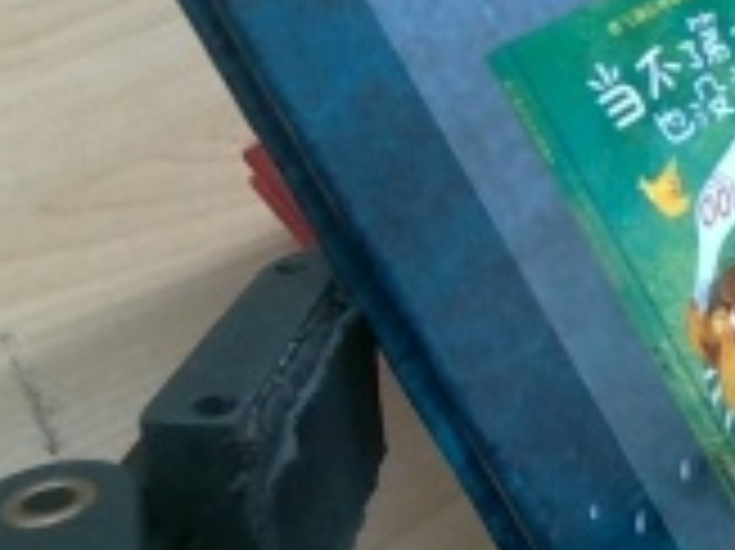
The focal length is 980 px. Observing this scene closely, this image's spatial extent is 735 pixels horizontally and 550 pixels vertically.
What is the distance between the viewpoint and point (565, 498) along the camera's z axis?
80mm

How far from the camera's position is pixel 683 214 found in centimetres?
8.5

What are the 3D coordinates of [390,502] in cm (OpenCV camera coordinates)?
(0.5, 4.6, 20.0)

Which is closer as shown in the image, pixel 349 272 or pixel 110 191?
pixel 349 272

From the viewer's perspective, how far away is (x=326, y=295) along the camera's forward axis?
0.289ft

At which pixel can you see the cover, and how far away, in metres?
(683,160), 0.085 metres

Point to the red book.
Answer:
(272, 187)

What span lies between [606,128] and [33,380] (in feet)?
0.517

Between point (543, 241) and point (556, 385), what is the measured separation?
0.012m

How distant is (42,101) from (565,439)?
0.198 metres

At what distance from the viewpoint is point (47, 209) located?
23.2cm

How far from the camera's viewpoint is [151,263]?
0.226 meters

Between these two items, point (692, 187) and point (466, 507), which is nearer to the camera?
point (692, 187)

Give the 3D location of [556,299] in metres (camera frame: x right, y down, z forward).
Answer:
(0.016, 0.002, 0.082)

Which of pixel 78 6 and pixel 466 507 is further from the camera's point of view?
pixel 78 6

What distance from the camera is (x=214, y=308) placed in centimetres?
22.1

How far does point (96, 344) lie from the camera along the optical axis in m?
0.216

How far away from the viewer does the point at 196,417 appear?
0.072 m

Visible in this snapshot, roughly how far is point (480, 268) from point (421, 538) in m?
0.127
